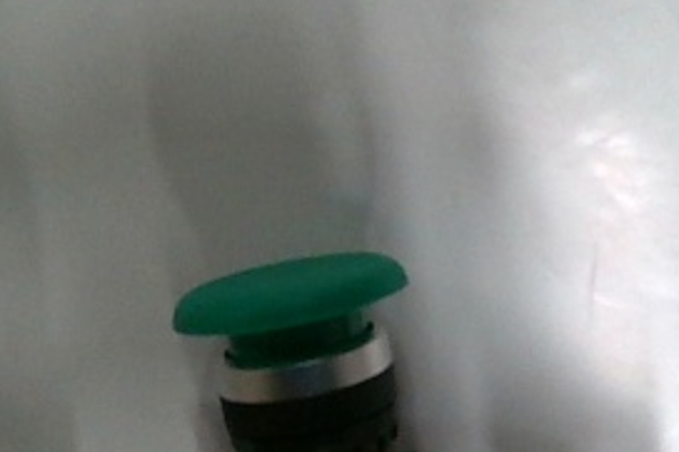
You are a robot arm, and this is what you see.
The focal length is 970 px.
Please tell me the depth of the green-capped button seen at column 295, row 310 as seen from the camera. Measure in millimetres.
~161 mm
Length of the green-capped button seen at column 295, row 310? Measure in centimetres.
~3.8 cm
